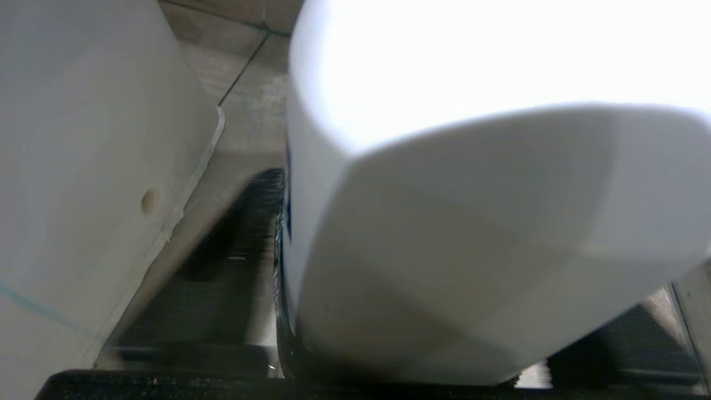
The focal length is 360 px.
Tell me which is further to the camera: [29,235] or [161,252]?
[161,252]

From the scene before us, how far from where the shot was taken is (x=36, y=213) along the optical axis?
0.18 m

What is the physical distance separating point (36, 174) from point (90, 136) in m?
0.04

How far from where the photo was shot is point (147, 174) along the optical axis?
25.2 centimetres

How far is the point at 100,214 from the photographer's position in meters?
0.22

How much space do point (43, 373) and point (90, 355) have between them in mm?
27

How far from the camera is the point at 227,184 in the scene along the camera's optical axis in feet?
1.03

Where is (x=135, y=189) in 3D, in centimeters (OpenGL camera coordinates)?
(-15.2, 0.8, -24.3)

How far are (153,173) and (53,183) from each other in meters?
0.08

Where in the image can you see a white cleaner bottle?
(472, 194)

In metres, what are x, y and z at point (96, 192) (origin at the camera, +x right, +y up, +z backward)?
(-0.156, 0.005, -0.212)

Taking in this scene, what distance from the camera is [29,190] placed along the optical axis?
17.2 centimetres

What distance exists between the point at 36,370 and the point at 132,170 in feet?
0.40

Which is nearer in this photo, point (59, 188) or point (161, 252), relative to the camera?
point (59, 188)

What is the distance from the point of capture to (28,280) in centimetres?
18.0

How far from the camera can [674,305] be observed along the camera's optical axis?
25.9 cm

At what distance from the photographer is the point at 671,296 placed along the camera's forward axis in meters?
0.26
